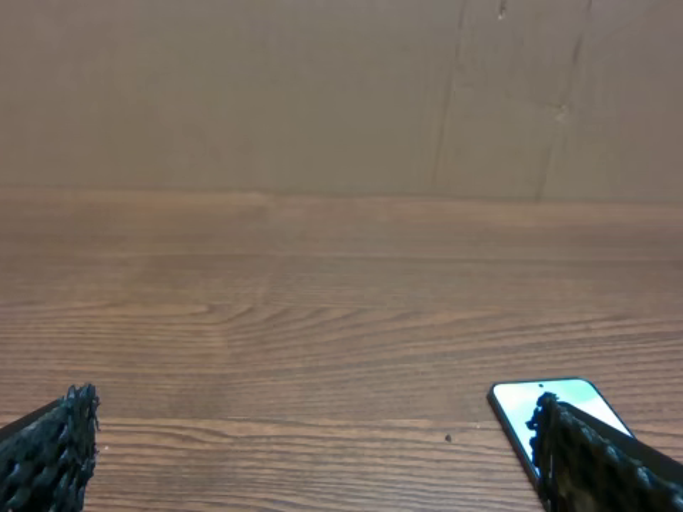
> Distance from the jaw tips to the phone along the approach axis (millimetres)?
169 mm
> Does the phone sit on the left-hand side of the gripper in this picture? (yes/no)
no
